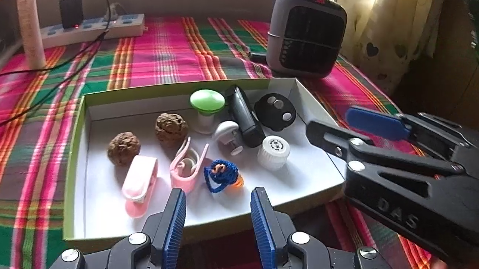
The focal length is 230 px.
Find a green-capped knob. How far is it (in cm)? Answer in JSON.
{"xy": [208, 102], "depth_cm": 21.1}
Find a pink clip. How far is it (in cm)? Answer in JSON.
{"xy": [139, 181], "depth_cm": 15.0}
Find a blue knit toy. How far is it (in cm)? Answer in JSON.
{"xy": [222, 172], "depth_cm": 17.1}
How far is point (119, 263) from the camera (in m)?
0.062
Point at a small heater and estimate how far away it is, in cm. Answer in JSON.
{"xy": [308, 24], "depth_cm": 27.4}
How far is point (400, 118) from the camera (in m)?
0.131
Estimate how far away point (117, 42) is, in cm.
35.9
